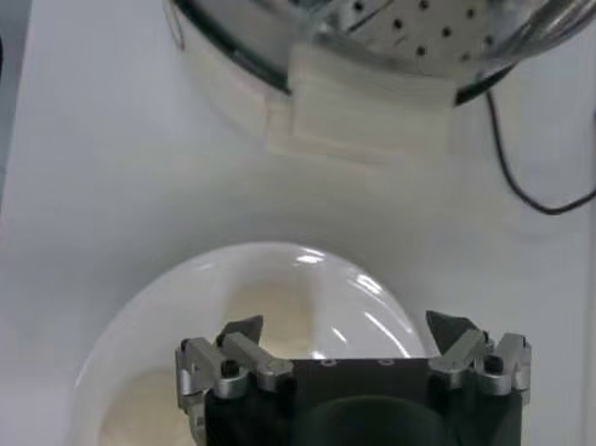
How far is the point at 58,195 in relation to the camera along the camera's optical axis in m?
0.356

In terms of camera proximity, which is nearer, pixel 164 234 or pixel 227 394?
pixel 227 394

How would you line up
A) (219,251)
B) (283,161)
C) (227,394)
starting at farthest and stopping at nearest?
1. (283,161)
2. (219,251)
3. (227,394)

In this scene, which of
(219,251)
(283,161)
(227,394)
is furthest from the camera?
(283,161)

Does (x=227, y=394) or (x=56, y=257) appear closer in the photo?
(x=227, y=394)

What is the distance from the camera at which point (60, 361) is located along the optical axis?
34.5 centimetres

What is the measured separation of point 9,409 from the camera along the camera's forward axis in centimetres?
33.7

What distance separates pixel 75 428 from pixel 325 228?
263 millimetres

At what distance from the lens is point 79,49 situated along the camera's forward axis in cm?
36.9

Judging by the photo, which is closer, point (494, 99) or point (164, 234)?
point (164, 234)

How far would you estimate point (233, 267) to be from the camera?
35.1cm

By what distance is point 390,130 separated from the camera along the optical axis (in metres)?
0.194

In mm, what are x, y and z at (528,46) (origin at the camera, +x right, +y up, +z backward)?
(113, 86, -187)

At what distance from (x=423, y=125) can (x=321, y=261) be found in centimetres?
18.9

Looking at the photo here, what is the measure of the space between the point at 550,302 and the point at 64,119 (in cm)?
51.6

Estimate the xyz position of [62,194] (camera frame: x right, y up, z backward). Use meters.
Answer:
(-0.200, 0.024, -0.356)

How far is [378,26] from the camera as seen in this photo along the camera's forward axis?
0.254 m

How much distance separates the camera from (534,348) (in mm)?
413

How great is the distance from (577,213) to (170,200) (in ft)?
1.437

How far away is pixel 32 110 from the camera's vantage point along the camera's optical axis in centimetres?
35.9

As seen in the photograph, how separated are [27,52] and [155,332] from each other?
26.5 centimetres

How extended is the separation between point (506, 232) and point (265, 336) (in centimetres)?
27.8

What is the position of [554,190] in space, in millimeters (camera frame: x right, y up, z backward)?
(290, 37, -429)
